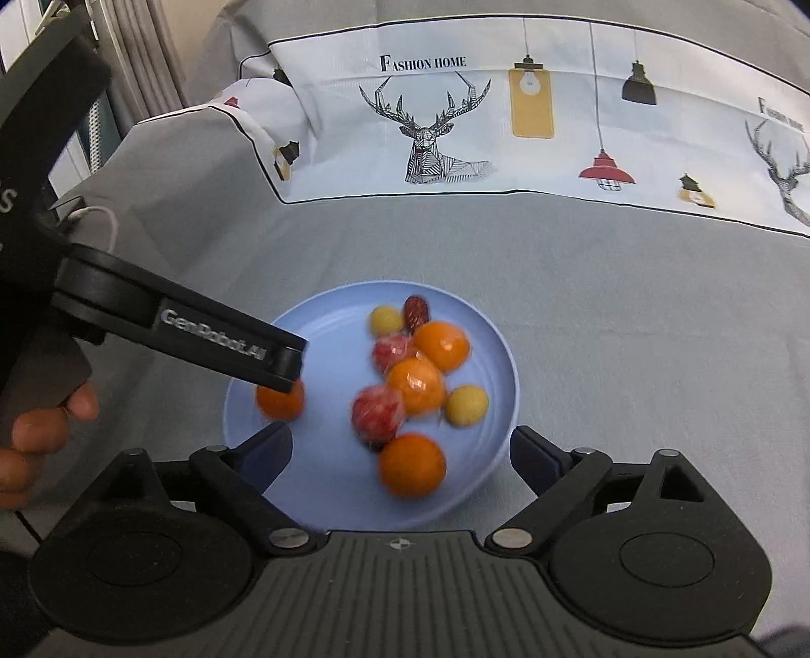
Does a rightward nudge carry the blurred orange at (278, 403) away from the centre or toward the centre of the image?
toward the centre
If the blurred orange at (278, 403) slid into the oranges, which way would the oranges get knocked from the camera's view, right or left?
right
